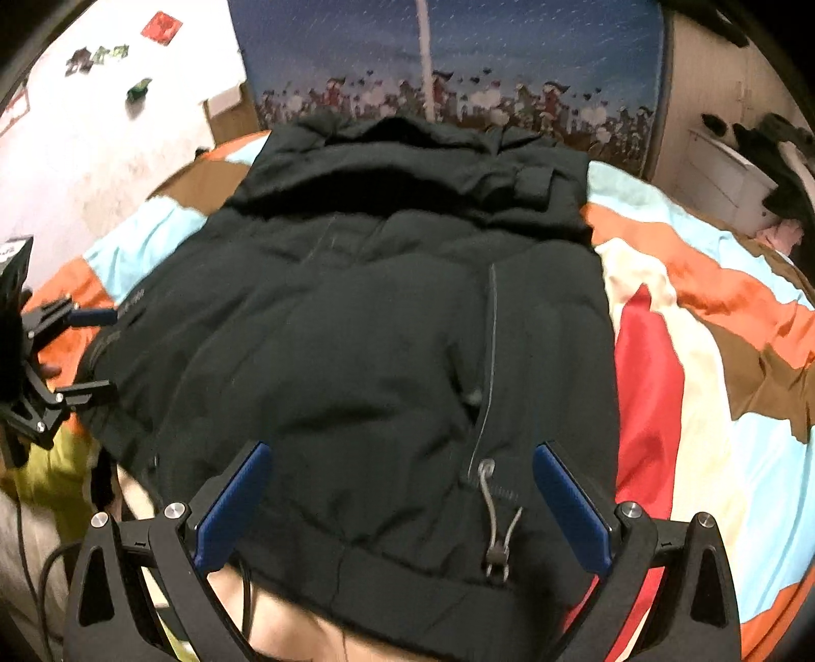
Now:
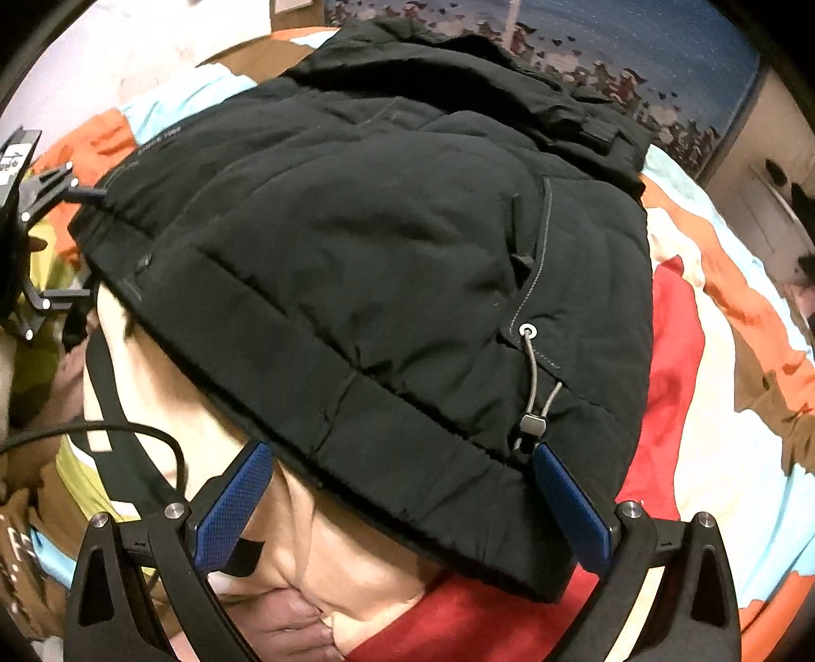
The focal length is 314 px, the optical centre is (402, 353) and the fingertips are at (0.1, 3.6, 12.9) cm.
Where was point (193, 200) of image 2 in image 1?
[175, 396]
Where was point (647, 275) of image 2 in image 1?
[607, 342]
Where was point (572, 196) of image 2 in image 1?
[518, 280]
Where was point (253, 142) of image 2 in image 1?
[209, 321]
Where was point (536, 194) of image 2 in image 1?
[478, 303]
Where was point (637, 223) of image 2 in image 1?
[590, 279]
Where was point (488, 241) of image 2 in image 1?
[434, 398]
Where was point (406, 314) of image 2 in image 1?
[372, 495]
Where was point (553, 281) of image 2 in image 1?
[506, 403]
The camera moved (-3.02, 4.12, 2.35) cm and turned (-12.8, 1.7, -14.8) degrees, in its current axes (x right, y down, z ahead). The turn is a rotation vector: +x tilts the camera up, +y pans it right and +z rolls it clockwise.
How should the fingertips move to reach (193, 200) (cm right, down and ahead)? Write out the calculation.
Match in image 1: (175, 396)
Lens distortion: too large to triangulate
Depth by eye: about 13.5 cm
Right of the camera: about -12.0 cm
Down from the camera: about -8.9 cm
Offset = (right, down, depth) - fingertips = (-12.0, -8.9, 13.5) - (0.1, 3.6, 12.9) = (-12.1, -12.5, 0.6) cm
Would closing now pinch that exact spot? no
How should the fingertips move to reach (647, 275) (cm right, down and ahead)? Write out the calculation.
Match in image 1: (607, 342)
Lens distortion: too large to triangulate
Depth by eye: about 15.7 cm
Right of the camera: about 16.5 cm
Down from the camera: about -5.2 cm
Offset = (right, down, depth) - fingertips = (16.5, -5.2, 15.7) - (0.1, 3.6, 12.9) = (16.4, -8.8, 2.8) cm
Would closing now pinch that exact spot? no
